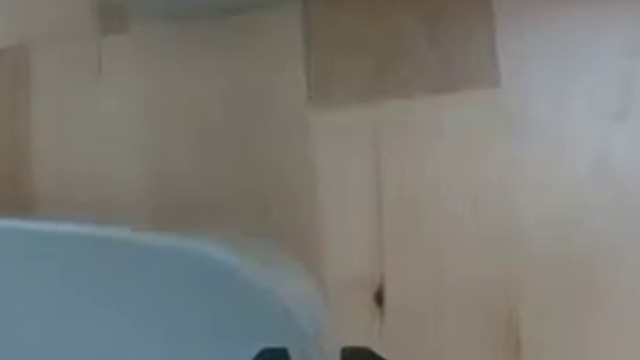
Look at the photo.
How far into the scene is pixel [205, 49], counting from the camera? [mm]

192 millimetres.

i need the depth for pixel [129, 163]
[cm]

19.3 centimetres.

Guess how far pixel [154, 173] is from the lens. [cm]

19.3 centimetres.

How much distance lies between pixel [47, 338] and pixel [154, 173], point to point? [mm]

50 millimetres.

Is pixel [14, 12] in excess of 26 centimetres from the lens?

No.

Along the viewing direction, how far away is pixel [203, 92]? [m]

0.192 metres.

